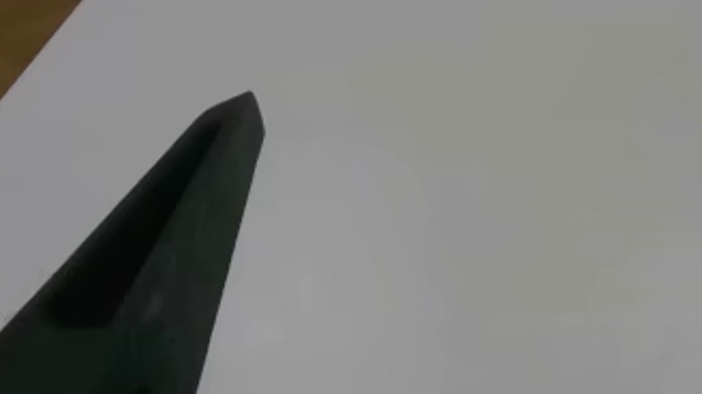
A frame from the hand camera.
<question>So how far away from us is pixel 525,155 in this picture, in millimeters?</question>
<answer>From where the picture was taken, pixel 525,155 is about 312 millimeters away.</answer>
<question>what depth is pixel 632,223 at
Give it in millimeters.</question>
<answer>Along the camera's viewing axis, pixel 632,223 is 276 millimeters out.</answer>
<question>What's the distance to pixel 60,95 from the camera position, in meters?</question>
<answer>The camera sees pixel 60,95 at a depth of 0.389 meters.</answer>
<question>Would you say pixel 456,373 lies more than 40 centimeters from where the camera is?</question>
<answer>no</answer>
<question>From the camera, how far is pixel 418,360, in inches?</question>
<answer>In this image, the depth of pixel 418,360 is roughly 9.9 inches.</answer>
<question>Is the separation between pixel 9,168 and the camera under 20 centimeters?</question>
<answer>no</answer>
